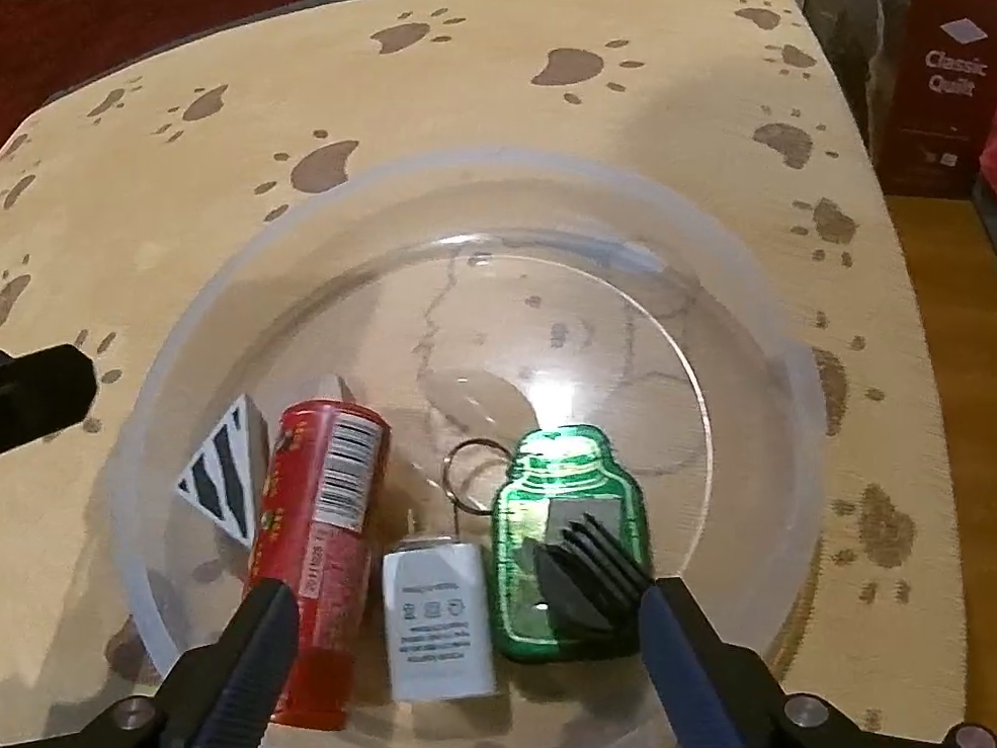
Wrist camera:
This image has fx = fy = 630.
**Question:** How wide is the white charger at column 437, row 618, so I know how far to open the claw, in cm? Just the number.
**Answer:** 3

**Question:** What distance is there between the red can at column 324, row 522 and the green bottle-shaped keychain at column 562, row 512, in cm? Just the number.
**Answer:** 6

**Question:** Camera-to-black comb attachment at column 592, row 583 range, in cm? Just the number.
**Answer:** 15

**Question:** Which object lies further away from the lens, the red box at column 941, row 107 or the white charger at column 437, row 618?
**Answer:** red box

